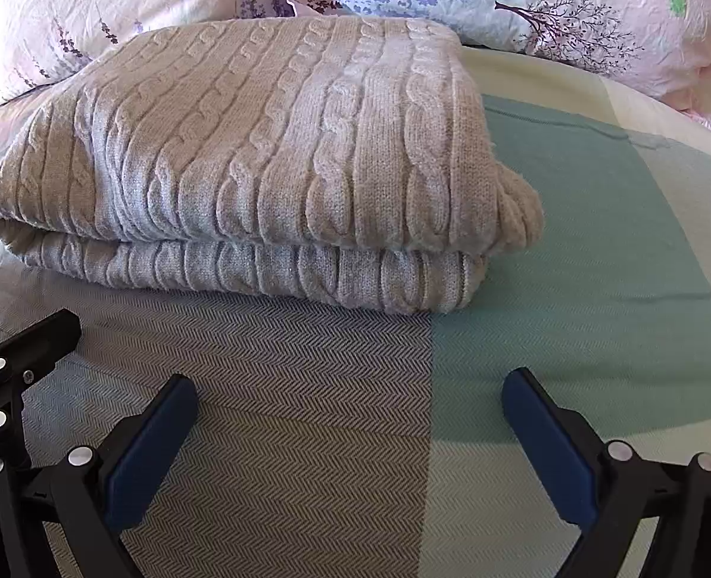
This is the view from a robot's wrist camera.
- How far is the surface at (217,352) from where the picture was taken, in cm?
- 12.3cm or so.
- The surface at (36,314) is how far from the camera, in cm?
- The surface at (36,314) sits about 12.5cm away.
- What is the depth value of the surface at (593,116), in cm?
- The camera is 22.5cm from the surface at (593,116).
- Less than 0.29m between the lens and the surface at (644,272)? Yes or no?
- Yes.
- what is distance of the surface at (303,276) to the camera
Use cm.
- Maybe 12.0cm.
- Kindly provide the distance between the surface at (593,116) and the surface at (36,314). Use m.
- Looks like 0.388m.
